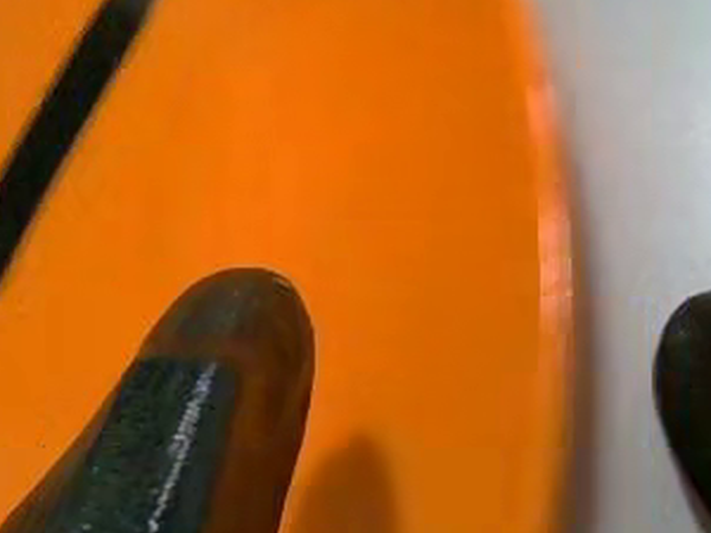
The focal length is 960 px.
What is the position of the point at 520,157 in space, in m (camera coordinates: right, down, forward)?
(0.019, -0.013, 0.111)

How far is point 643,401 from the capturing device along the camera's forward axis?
98 millimetres

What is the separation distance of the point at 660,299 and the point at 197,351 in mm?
51

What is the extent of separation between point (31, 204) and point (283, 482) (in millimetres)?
108

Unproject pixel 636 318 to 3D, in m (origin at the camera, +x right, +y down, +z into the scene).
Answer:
(0.030, 0.006, 0.102)

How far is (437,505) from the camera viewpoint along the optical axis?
0.321 feet

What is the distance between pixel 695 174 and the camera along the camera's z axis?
10.9 centimetres

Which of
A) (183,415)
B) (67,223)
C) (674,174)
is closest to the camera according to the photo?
(183,415)

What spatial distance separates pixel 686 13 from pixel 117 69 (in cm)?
10.5

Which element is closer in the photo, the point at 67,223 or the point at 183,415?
the point at 183,415

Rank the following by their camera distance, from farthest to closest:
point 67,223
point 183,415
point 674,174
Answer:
point 67,223 → point 674,174 → point 183,415

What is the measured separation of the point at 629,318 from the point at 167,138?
9.1 cm

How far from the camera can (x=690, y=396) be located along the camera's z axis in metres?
0.092

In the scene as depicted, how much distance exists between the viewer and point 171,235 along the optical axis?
0.153 meters

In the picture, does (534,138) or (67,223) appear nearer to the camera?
(534,138)

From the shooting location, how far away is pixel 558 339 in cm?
10.1

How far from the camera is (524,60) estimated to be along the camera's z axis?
0.380 feet

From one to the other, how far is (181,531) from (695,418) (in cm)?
5.2

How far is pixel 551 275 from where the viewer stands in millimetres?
103

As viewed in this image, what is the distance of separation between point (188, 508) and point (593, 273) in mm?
57

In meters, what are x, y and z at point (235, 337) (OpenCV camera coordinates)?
(-0.010, 0.006, 0.082)

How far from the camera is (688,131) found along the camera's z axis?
11.2cm

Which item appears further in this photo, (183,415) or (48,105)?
(48,105)
